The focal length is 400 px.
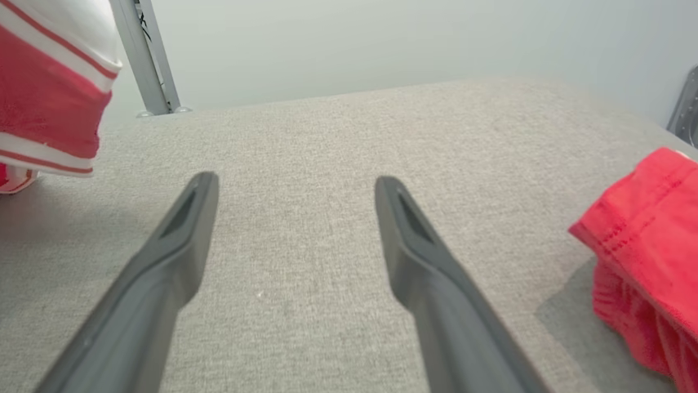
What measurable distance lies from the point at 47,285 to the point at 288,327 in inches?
5.75

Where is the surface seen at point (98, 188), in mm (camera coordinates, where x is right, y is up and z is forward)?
(-194, 6, 288)

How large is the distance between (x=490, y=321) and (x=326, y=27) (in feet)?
2.10

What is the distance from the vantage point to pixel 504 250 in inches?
9.55

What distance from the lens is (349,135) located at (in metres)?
0.35

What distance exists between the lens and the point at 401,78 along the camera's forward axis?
0.71 meters

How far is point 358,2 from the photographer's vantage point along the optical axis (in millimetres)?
622

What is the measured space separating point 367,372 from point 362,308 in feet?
0.11

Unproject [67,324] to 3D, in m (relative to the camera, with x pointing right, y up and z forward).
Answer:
(-0.149, -0.069, 0.199)

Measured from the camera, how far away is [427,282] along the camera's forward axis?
0.08 metres

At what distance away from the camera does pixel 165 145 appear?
1.120 ft

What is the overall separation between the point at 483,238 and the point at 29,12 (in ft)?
0.83

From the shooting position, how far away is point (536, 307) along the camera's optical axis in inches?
8.46

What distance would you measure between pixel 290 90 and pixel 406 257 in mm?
654

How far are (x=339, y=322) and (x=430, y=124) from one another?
214 millimetres

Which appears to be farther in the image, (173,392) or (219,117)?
(219,117)

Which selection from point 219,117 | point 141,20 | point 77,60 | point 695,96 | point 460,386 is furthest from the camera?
point 695,96

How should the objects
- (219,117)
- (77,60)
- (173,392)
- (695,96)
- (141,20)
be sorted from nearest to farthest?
(77,60) < (173,392) < (219,117) < (141,20) < (695,96)

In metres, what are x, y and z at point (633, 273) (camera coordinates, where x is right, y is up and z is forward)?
(0.103, -0.028, 0.159)

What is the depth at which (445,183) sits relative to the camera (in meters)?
0.29

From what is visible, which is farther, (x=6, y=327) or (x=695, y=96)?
(x=695, y=96)

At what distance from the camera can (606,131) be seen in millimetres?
351

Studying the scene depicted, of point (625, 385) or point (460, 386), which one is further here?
point (625, 385)
